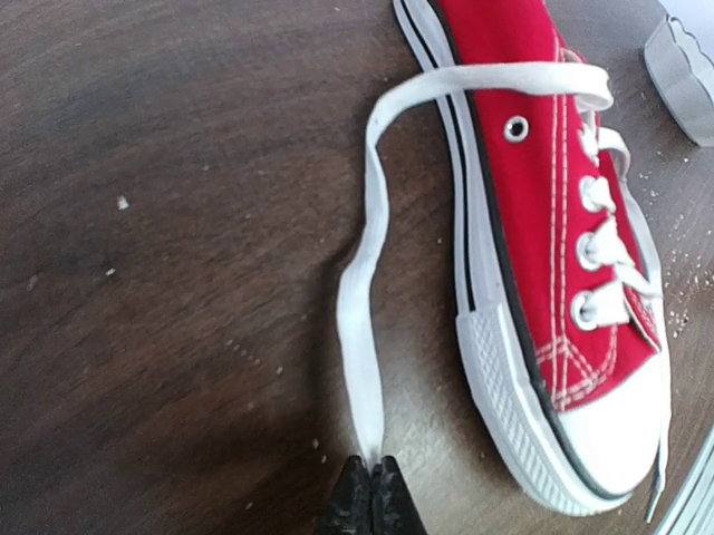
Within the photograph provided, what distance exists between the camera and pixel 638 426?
93 millimetres

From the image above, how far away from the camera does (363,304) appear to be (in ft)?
0.368

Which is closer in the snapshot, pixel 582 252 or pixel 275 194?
pixel 582 252

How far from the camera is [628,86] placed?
0.214 meters

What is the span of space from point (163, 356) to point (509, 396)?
0.099 m

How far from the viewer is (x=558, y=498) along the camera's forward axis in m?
0.094

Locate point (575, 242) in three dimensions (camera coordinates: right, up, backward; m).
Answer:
(0.055, 0.010, -0.089)

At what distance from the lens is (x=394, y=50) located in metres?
0.140

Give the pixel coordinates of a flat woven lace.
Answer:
(359, 334)

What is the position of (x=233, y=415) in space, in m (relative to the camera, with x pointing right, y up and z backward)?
(-0.038, -0.039, -0.098)

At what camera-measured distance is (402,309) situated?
0.396ft

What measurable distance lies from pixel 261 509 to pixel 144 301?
71 mm

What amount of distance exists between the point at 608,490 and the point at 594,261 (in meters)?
0.072

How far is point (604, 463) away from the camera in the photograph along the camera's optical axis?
0.087 m

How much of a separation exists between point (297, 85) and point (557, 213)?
0.098 m

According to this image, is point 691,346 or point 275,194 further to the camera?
point 691,346

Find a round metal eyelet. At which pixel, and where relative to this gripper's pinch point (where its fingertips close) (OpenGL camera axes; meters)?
(515, 128), offset (0.042, 0.096, -0.004)

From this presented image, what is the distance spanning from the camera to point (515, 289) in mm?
99
